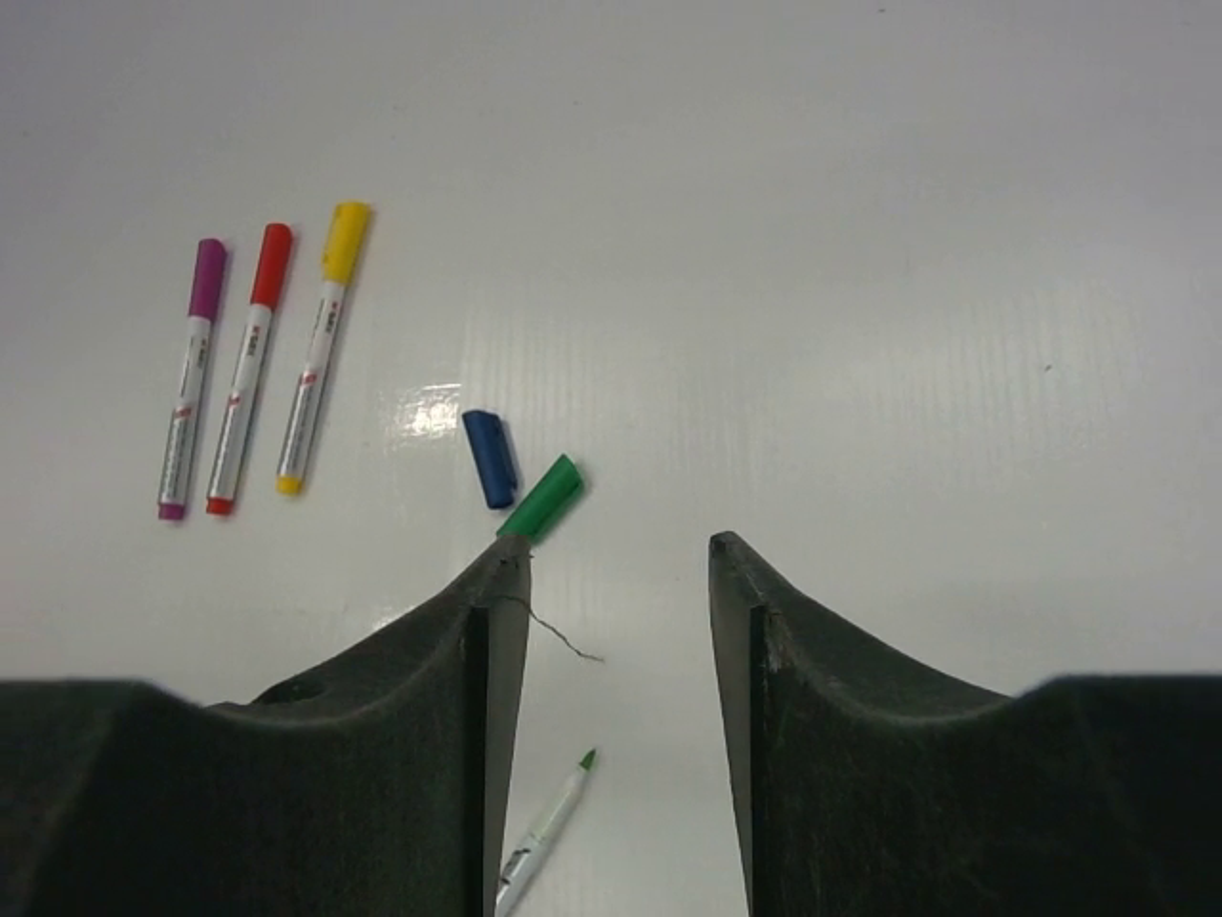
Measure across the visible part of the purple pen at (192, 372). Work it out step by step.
Physical size ≈ 14.2 cm
Endpoints: (169, 520), (214, 239)
Apparent size = sqrt((214 - 169)^2 + (520 - 239)^2) = 285 px
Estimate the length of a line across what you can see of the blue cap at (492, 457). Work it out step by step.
Physical size ≈ 4.1 cm
Endpoints: (479, 412), (506, 507)
Apparent size = sqrt((506 - 479)^2 + (507 - 412)^2) = 99 px
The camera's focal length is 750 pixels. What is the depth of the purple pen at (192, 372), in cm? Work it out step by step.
Distance from the camera = focal length * physical size / apparent size = 750 * 14.2 / 285 = 37.4 cm
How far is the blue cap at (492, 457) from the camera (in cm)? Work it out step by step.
Distance from the camera = focal length * physical size / apparent size = 750 * 4.1 / 99 = 31.1 cm
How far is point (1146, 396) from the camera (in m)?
0.243
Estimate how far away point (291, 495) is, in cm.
33.5
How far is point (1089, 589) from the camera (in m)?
0.236
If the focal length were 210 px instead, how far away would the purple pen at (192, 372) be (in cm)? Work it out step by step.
Distance from the camera = focal length * physical size / apparent size = 210 * 14.2 / 285 = 10.5 cm
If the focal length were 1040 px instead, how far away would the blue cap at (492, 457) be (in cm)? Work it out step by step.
Distance from the camera = focal length * physical size / apparent size = 1040 * 4.1 / 99 = 43.1 cm
